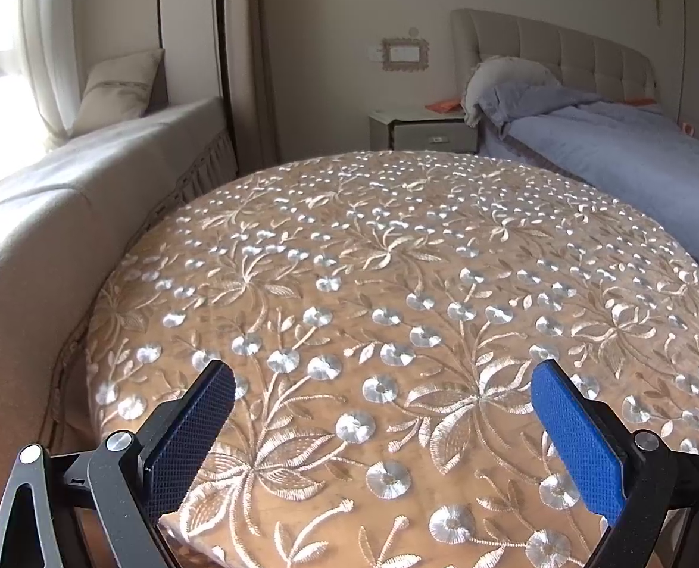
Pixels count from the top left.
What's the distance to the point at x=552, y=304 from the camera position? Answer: Around 11.3 in.
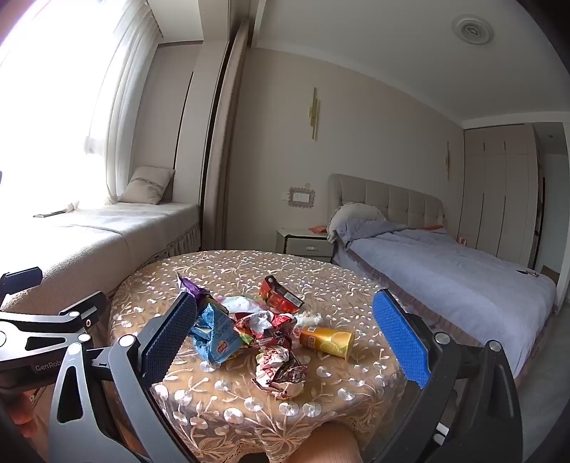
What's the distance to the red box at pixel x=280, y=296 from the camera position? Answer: Around 15.9 in.
